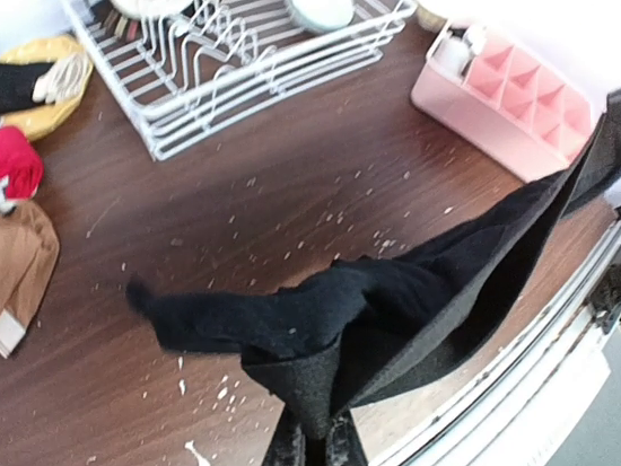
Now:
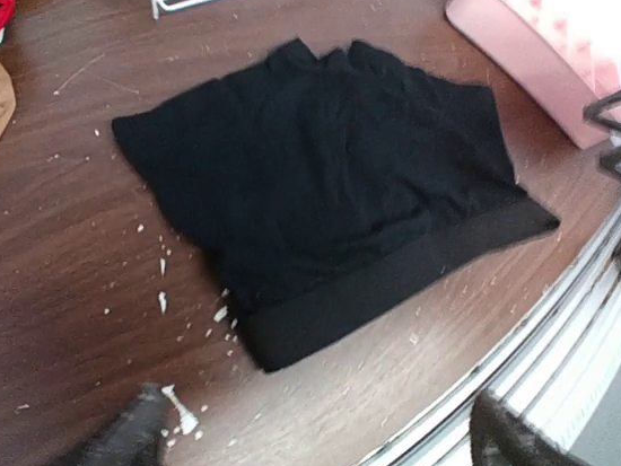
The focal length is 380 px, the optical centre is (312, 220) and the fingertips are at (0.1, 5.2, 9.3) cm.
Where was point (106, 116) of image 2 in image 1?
[129, 253]
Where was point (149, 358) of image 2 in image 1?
[176, 424]
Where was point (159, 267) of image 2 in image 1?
[178, 364]
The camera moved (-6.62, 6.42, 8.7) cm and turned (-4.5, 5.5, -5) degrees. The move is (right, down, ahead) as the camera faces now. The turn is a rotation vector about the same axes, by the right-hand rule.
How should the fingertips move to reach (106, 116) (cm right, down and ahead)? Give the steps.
Match in image 1: (129, 253)
Lens distortion: too large to triangulate
Estimated depth ≈ 24.5 cm
Right of the camera ≈ -15.1 cm
Down from the camera ≈ -7.6 cm
Offset = (right, down, depth) − fingertips = (-15.1, -7.6, 24.5) − (0.1, 5.2, 9.3) = (-15.2, -12.8, 15.2) cm
If I closed now, would that point be between the fingertips? no
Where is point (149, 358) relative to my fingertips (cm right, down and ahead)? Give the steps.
Match in image 1: (176, 424)
Lens distortion: too large to triangulate
Estimated depth ≈ 20.5 cm
Right of the camera ≈ -9.8 cm
Down from the camera ≈ 8.3 cm
Offset = (right, down, depth) − fingertips = (-9.8, 8.3, 20.5) − (0.1, 5.2, 9.3) = (-9.9, 3.1, 11.2) cm
If I closed now, would that point be between the fingertips? no
